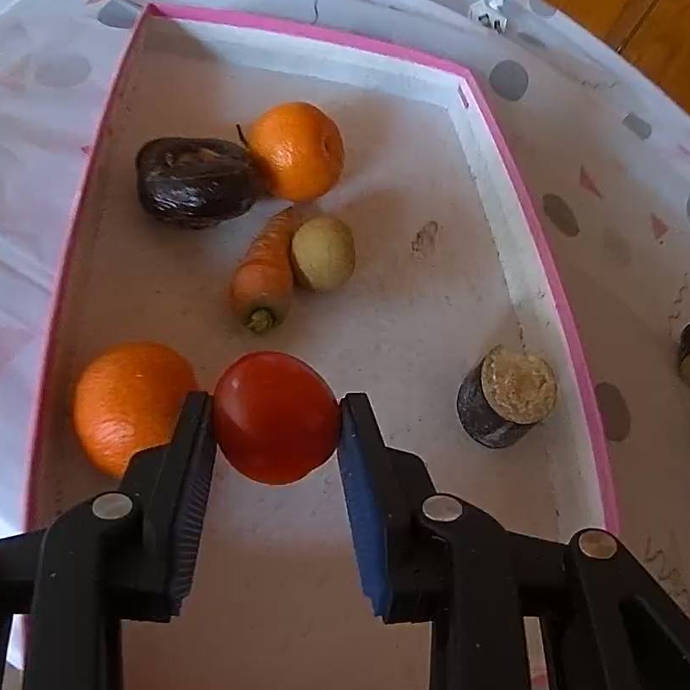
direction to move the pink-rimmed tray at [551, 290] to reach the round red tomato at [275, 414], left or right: left
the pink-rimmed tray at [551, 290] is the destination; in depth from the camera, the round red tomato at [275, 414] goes farther
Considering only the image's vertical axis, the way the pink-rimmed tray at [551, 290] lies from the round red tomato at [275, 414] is up.
